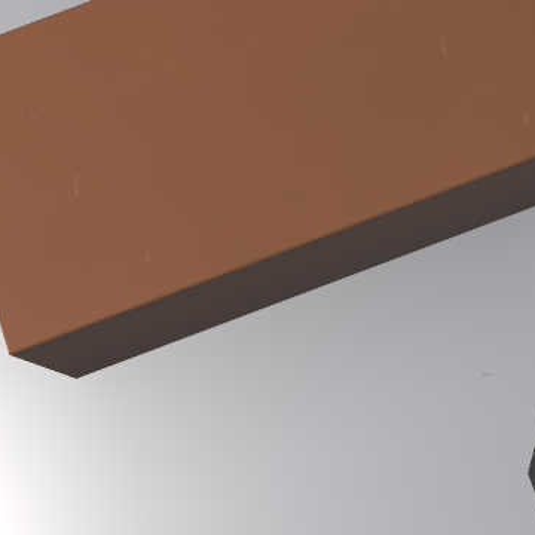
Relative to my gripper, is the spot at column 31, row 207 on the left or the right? left
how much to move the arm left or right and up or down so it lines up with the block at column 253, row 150 right by 0.4 centimeters, then up by 2.0 centimeters
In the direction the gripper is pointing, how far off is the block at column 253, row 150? 5.6 centimeters
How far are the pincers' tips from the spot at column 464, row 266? 10.5 centimeters
